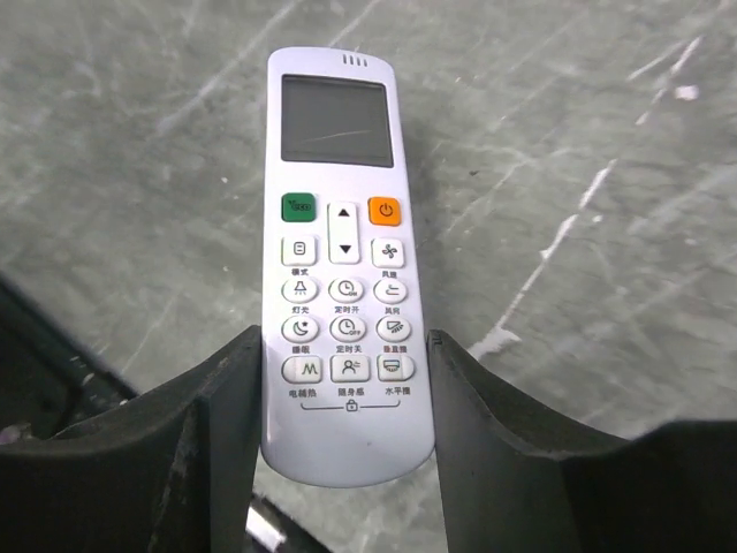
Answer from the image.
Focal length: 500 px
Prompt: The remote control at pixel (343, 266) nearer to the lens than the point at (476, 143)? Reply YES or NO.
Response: YES

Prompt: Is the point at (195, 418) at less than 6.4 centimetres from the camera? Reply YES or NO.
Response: NO

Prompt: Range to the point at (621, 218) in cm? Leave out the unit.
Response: 20.7

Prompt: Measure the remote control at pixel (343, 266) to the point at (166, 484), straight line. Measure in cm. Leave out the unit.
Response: 8.3

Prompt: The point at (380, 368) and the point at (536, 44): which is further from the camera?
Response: point at (536, 44)

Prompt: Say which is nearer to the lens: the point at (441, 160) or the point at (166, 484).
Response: point at (166, 484)

